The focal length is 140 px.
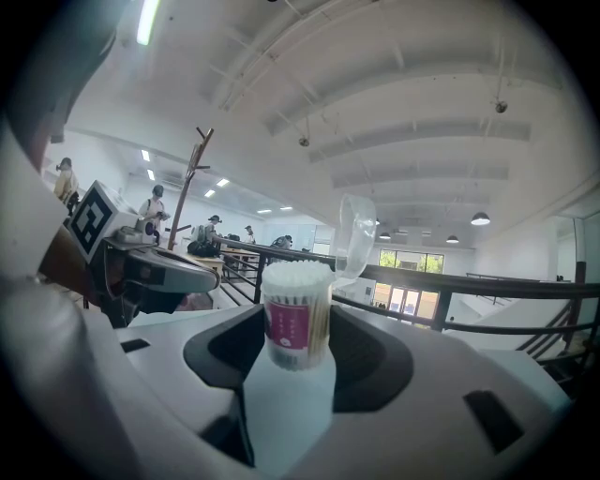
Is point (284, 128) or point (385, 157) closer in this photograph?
point (284, 128)

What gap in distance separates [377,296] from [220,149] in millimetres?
8368

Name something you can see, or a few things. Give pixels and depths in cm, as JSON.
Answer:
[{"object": "container", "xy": [296, 315], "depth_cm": 7.8}]

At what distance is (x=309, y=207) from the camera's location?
4600mm

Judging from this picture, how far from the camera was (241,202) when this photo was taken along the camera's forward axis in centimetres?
554.6

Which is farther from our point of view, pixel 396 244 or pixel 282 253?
pixel 396 244

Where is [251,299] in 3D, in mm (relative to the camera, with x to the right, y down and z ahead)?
(-537, 704, 1475)

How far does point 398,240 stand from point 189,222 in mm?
9072

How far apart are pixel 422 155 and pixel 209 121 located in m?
4.99

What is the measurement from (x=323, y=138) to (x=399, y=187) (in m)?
3.04

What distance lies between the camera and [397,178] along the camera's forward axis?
3.68 metres

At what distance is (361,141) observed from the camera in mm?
3035

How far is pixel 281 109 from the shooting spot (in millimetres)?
2364

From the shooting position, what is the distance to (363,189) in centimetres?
482.6

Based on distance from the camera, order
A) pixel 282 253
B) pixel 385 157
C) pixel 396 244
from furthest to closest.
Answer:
pixel 396 244 → pixel 385 157 → pixel 282 253

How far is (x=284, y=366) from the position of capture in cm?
8.5

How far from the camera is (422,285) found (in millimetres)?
547

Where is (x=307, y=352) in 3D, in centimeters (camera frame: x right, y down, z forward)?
(0.6, 8.1, 8.2)
